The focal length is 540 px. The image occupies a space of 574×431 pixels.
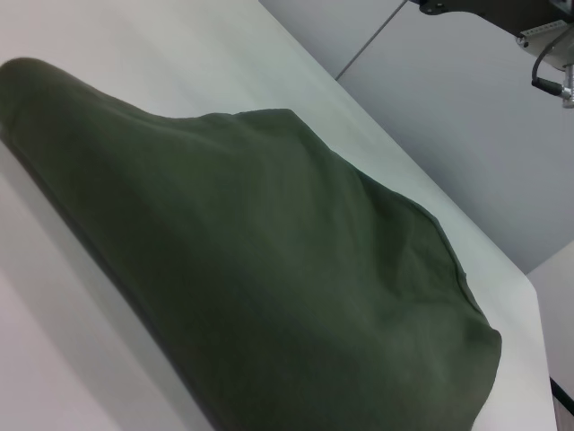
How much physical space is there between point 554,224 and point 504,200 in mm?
70

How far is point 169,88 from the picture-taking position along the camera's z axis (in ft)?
1.229

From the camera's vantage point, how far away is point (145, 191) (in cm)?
20.8

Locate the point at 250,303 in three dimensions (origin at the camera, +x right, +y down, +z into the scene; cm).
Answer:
(-1.1, 3.0, 19.4)

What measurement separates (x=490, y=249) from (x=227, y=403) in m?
0.588

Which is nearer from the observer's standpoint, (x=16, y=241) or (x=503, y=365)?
(x=16, y=241)

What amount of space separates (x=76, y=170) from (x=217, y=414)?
0.106 m

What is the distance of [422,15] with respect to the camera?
74.3 cm

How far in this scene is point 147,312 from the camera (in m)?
0.208

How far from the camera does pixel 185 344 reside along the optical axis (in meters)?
0.197

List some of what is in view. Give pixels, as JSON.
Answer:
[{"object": "shirt", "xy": [270, 270]}]

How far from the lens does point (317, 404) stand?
0.600 feet

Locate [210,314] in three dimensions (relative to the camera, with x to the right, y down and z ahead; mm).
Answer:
(-25, 34, 193)

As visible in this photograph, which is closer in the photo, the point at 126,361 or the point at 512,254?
the point at 126,361

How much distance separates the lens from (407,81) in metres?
0.768

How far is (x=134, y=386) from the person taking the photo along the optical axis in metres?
0.189
